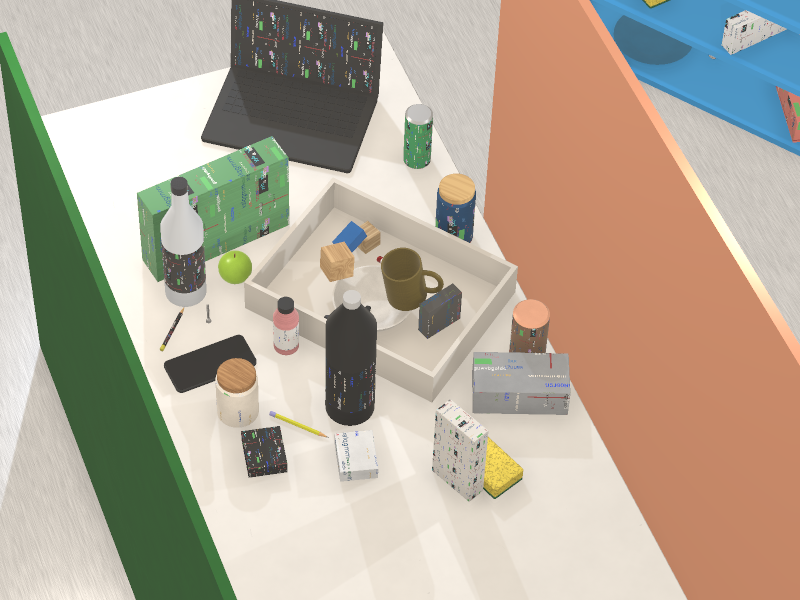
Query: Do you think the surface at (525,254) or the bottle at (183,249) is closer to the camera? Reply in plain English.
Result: In this photo, of the surface at (525,254) and the bottle at (183,249), the one closer to the camera is the bottle at (183,249).
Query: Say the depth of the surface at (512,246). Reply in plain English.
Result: The camera depth at the surface at (512,246) is 5.53 m.
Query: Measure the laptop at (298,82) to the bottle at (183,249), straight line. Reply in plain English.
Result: Measured point to point, the laptop at (298,82) and the bottle at (183,249) are 0.61 m apart.
